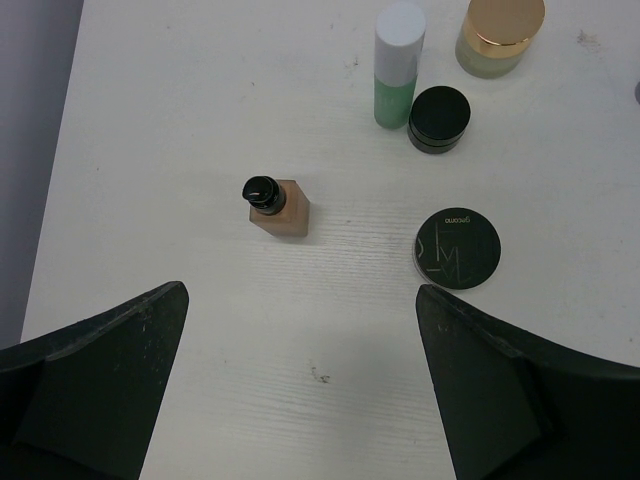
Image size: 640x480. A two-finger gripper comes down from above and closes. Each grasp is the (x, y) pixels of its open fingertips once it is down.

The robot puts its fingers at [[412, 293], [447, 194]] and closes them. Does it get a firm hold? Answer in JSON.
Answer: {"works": true}

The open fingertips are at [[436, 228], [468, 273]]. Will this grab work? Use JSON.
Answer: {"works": false, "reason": "too_narrow"}

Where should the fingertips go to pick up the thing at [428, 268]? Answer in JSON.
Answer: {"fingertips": [[422, 207], [483, 296]]}

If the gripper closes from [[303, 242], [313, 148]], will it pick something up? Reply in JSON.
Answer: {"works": false, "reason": "misses"}

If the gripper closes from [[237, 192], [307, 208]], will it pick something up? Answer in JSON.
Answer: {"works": true}

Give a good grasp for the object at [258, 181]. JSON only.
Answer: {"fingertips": [[243, 228], [299, 174]]}

